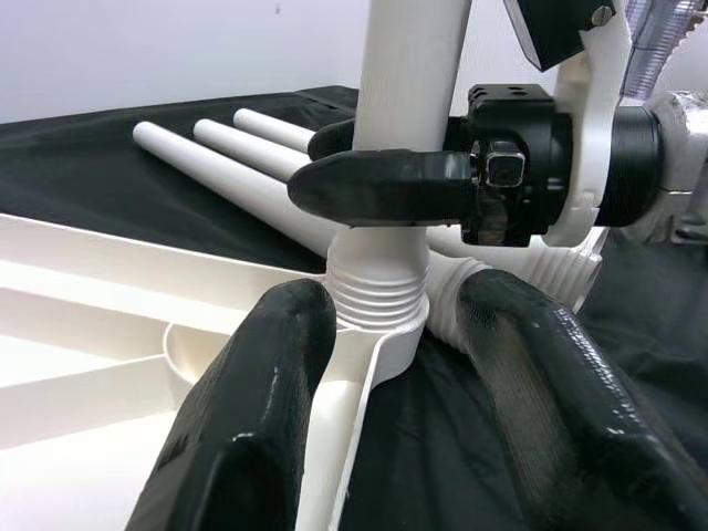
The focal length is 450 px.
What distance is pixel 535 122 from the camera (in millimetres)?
154

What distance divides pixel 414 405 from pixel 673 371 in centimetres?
17.7

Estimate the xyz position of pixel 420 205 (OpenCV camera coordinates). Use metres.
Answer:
(0.021, -0.020, 0.151)

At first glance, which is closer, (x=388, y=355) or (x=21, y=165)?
(x=388, y=355)

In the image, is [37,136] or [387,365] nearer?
[387,365]

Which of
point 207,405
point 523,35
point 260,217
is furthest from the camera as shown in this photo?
point 260,217

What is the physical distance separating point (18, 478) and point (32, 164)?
0.369 metres

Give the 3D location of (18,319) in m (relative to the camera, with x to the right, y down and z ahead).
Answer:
(-0.174, 0.028, 0.231)

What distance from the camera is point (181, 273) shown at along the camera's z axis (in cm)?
24.5

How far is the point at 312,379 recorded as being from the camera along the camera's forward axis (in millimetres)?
81

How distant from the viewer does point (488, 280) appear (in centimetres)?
9.5

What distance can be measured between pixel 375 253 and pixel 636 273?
303mm

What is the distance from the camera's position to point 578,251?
0.245 meters

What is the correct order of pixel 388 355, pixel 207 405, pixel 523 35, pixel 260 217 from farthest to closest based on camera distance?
pixel 260 217
pixel 388 355
pixel 523 35
pixel 207 405

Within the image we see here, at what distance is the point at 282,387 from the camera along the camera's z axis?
2.43 inches

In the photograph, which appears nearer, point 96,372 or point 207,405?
point 207,405

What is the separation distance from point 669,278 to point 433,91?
0.348m

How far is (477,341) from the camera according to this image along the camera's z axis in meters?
0.093

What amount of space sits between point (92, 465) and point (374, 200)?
0.501 ft

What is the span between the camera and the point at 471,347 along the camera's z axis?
9.9 centimetres

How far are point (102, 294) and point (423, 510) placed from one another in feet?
0.630

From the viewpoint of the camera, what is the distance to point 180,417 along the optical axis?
63mm

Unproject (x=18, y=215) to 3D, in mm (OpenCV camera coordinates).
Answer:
(-258, -38, 342)
